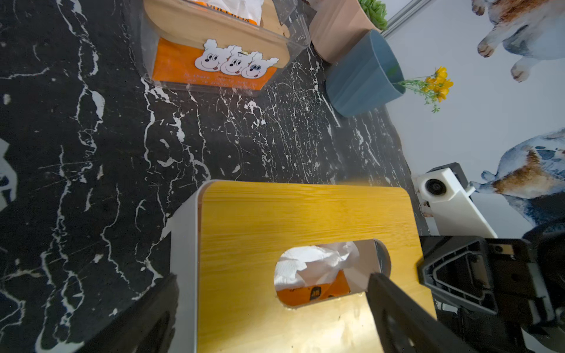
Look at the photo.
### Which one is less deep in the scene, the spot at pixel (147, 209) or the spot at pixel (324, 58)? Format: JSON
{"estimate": "spot at pixel (147, 209)"}

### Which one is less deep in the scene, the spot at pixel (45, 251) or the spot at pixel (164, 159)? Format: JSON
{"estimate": "spot at pixel (45, 251)"}

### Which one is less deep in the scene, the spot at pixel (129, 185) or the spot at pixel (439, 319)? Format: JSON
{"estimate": "spot at pixel (129, 185)"}

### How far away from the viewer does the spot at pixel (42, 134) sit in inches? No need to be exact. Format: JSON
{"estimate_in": 6}

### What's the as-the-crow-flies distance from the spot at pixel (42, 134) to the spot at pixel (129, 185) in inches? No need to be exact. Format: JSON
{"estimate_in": 3}

